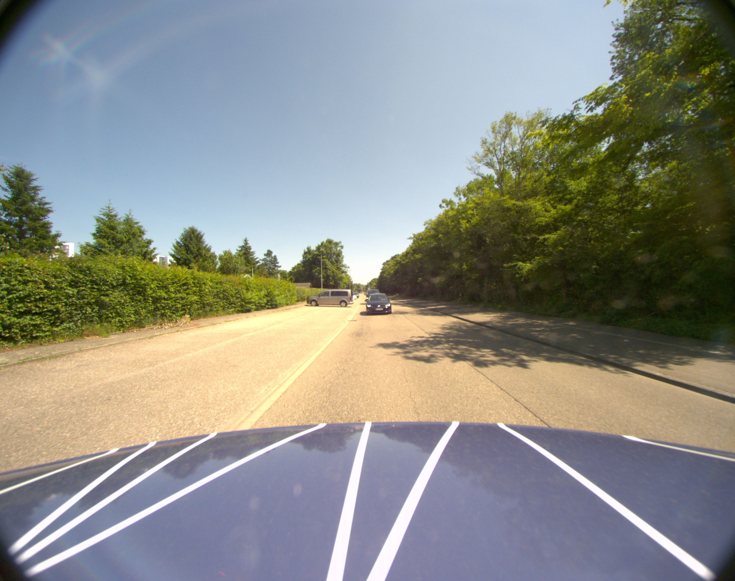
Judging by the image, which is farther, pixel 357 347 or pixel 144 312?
pixel 144 312

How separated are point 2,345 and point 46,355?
105 cm

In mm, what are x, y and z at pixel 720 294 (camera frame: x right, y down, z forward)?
(11645, 41, 8561)

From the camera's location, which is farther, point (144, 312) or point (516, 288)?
point (516, 288)

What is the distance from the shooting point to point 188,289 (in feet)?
38.7

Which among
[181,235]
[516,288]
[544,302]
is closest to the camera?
[544,302]

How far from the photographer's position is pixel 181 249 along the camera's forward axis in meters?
43.0

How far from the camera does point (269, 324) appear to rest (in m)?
12.7

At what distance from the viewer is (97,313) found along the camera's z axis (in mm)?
8031

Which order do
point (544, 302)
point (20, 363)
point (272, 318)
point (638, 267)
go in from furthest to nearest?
point (544, 302) > point (272, 318) > point (638, 267) > point (20, 363)

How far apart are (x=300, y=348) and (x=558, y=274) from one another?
1519 centimetres

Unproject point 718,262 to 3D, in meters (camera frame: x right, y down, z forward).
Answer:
(8.82, -0.78, 6.52)

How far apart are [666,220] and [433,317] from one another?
10578 mm

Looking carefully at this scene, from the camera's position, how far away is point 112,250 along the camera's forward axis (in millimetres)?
26360

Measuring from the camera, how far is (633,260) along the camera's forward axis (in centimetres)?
983

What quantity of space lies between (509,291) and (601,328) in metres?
12.6

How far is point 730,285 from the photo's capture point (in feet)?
25.8

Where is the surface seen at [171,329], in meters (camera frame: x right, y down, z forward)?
(-7.55, 1.38, 9.87)

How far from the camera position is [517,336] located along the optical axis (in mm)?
9161

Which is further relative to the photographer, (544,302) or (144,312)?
(544,302)

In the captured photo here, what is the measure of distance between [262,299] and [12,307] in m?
13.3

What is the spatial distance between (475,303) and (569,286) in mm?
10366

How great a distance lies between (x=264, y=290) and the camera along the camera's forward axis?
20.1 metres
